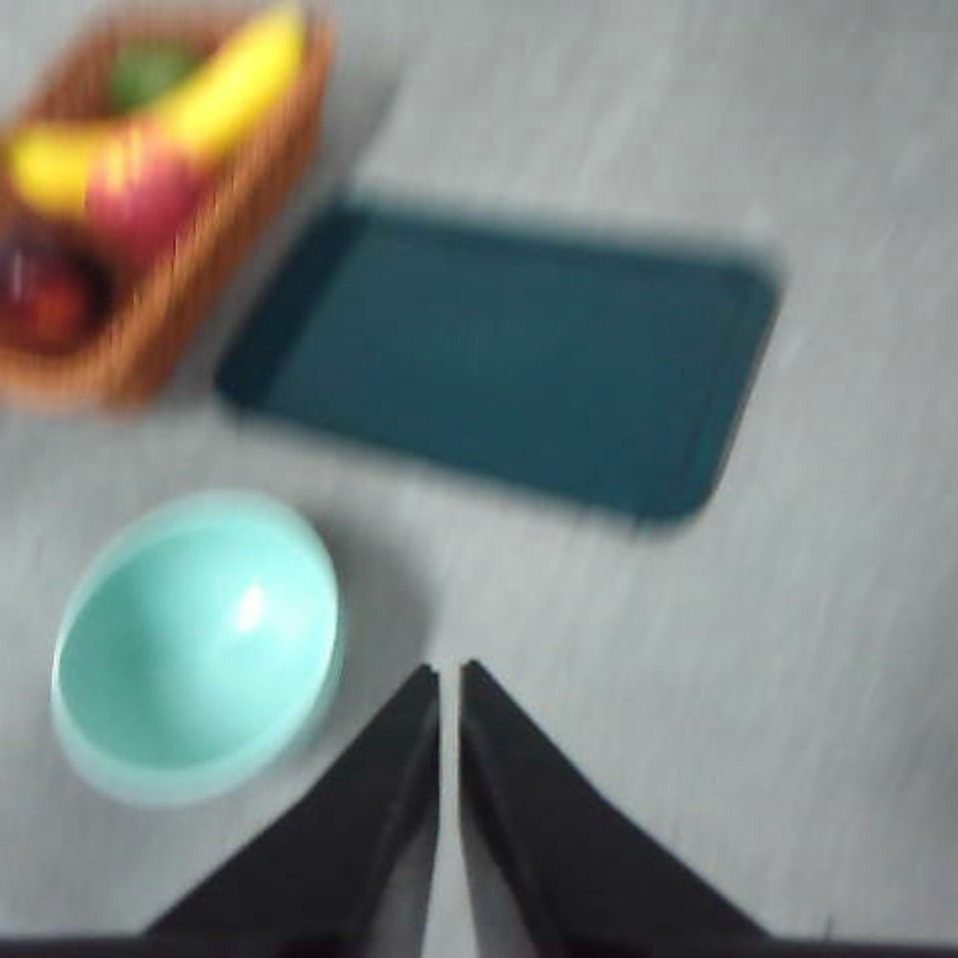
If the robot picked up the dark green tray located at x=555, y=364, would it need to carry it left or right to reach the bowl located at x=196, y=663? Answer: Left.
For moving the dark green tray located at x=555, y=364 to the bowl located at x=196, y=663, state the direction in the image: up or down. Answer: Down.
